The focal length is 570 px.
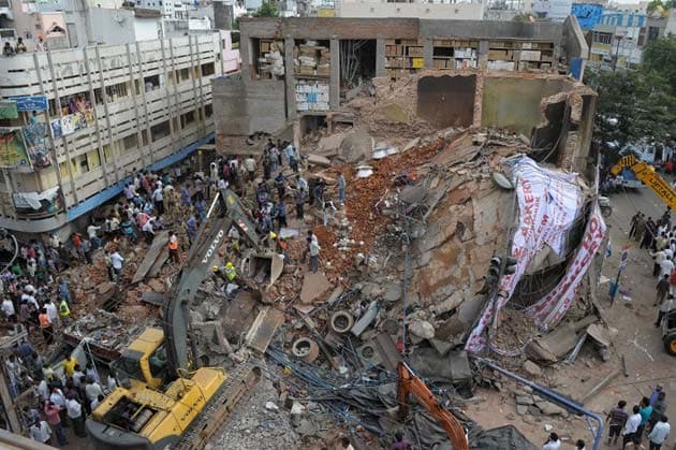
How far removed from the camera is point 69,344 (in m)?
14.2

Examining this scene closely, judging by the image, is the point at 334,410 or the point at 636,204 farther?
the point at 636,204

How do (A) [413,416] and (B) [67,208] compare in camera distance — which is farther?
(B) [67,208]

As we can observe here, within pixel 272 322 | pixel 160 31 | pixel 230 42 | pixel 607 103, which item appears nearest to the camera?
pixel 272 322

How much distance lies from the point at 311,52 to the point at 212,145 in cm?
863

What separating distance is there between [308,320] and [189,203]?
769cm

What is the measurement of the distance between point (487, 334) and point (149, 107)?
20.5 metres

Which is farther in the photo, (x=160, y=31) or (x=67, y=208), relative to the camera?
(x=160, y=31)

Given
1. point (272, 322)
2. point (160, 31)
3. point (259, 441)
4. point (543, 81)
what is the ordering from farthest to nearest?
point (160, 31)
point (543, 81)
point (272, 322)
point (259, 441)

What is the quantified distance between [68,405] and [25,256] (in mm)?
8784

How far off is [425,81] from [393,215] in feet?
25.7

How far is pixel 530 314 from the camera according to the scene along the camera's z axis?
1414cm

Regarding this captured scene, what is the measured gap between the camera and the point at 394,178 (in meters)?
18.9

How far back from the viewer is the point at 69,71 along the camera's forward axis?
21562 mm

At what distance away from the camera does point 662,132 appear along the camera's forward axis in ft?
80.9

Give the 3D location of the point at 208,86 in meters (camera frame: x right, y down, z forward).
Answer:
(-7.50, -8.03, 32.94)

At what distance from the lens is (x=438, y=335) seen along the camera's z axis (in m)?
13.4

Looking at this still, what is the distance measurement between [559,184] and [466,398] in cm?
599

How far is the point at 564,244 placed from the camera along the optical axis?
549 inches

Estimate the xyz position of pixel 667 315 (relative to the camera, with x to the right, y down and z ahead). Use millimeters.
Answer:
(8342, 2279, 14359)

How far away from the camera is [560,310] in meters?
14.1

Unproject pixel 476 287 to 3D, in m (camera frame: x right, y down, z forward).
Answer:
(3.36, 1.50, 13.73)

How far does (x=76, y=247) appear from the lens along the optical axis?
18.4 metres
